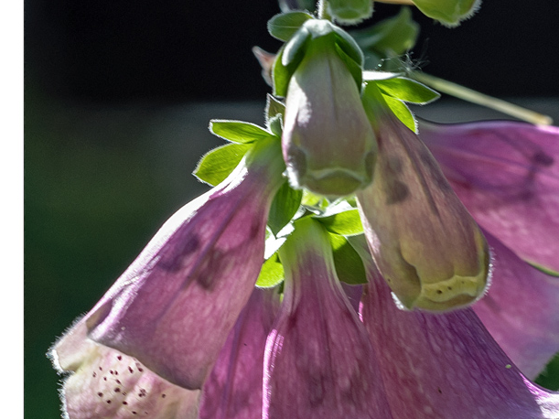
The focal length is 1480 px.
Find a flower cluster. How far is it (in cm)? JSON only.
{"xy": [349, 331], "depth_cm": 18.5}
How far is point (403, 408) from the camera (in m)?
0.185
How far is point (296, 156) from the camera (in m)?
0.161
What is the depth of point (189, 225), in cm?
17.9
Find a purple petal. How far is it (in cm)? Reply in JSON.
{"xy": [325, 386], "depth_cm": 18.1}
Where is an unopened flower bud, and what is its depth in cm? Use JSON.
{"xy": [420, 225], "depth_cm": 16.7}
